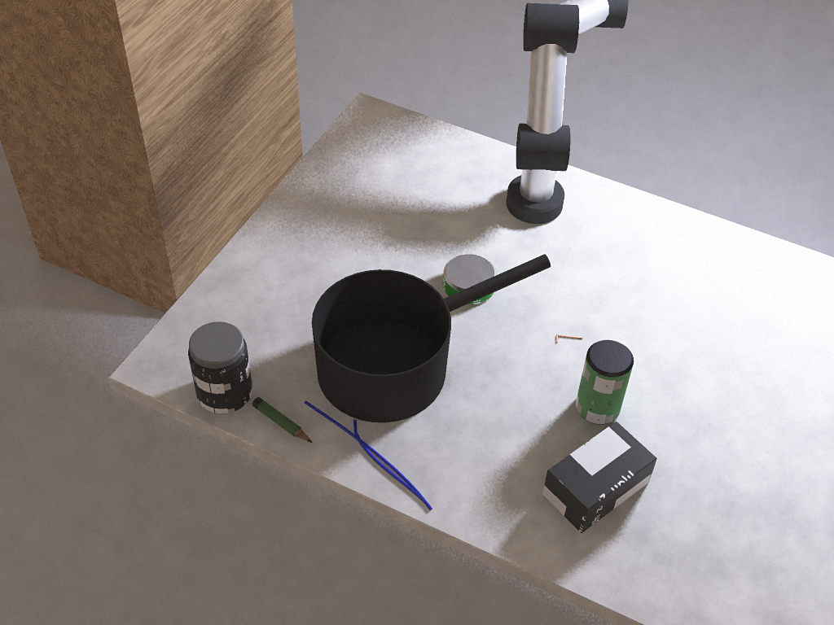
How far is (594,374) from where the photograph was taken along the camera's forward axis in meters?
1.55

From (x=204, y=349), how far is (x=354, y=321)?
272 millimetres

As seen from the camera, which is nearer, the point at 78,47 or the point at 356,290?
the point at 356,290

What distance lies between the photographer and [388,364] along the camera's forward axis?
169.2cm

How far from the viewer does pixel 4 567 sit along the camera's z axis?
2244mm

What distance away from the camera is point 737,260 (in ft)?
6.10

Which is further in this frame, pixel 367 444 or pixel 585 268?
pixel 585 268

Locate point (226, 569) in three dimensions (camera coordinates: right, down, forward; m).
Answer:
(-0.384, 0.517, 2.255)

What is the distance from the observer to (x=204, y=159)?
2498 millimetres

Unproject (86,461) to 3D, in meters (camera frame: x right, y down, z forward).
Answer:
(-0.711, 0.320, 2.413)

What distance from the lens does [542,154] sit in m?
1.80

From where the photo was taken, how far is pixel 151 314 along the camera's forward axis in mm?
2687

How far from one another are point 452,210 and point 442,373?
1.279ft

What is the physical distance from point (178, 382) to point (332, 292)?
0.873ft

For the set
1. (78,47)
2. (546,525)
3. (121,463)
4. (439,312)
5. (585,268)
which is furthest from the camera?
(121,463)

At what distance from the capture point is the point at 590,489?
148.9 centimetres

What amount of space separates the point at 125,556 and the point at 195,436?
0.31 m
